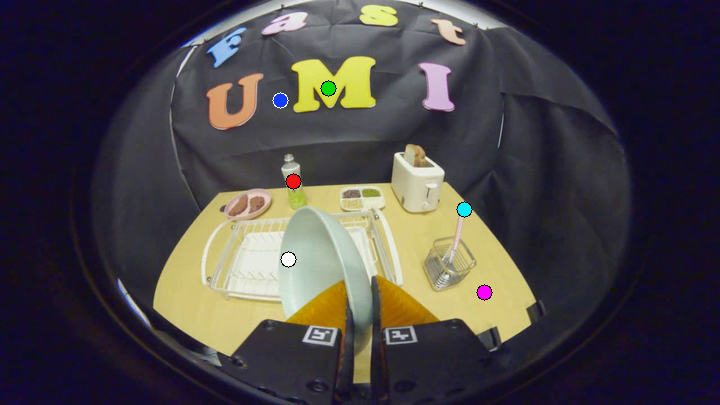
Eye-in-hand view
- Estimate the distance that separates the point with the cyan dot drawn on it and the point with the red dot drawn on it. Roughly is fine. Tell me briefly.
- It's about 650 millimeters.
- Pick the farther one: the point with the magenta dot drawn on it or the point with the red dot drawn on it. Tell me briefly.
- It would be the point with the red dot drawn on it.
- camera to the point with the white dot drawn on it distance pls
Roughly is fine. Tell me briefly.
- 236 millimeters from the camera.
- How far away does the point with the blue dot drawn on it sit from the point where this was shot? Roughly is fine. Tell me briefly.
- 565 millimeters.
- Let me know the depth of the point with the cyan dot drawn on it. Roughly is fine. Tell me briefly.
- The point with the cyan dot drawn on it sits about 647 millimeters away.
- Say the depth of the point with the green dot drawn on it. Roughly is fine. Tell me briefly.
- Depth: 573 millimeters.
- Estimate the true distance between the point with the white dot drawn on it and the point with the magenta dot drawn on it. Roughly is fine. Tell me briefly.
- It comes to 446 millimeters.
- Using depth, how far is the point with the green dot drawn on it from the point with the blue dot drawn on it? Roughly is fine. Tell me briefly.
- Around 208 millimeters.
